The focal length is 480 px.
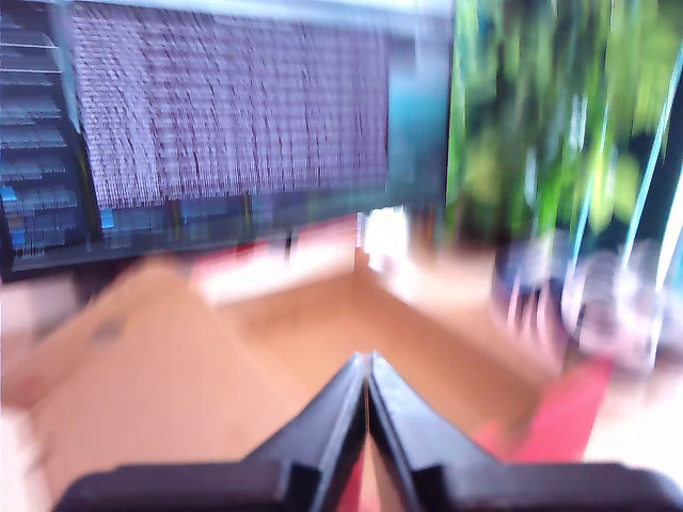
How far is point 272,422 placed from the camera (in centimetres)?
31.2

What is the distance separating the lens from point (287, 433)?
0.089m

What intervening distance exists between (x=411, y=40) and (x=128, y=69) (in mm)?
332

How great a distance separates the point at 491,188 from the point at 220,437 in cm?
60.0

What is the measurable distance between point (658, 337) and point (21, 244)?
0.697 metres

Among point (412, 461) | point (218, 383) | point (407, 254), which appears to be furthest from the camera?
point (407, 254)

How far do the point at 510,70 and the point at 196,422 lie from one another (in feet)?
2.034

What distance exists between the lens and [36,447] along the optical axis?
39.5 centimetres

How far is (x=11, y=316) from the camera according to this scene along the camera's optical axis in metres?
0.571

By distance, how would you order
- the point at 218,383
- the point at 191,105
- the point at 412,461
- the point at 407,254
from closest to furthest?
the point at 412,461
the point at 218,383
the point at 191,105
the point at 407,254

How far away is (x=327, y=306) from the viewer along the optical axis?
60.7 cm

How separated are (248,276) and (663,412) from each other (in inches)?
17.88

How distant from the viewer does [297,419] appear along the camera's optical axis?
0.310ft

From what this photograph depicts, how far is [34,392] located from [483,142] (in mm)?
656

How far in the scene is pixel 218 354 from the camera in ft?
1.229

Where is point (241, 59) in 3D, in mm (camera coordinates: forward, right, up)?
(519, -120, 222)

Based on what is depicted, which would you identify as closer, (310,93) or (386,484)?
(386,484)

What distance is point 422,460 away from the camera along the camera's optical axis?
79mm

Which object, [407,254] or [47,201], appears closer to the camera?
[47,201]

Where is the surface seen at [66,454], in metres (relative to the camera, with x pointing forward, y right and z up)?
(0.377, -0.223, -0.148)

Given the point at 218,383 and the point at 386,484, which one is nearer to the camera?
the point at 386,484

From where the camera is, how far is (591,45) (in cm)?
63.2

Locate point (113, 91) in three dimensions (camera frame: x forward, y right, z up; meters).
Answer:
(0.473, -0.234, 0.170)
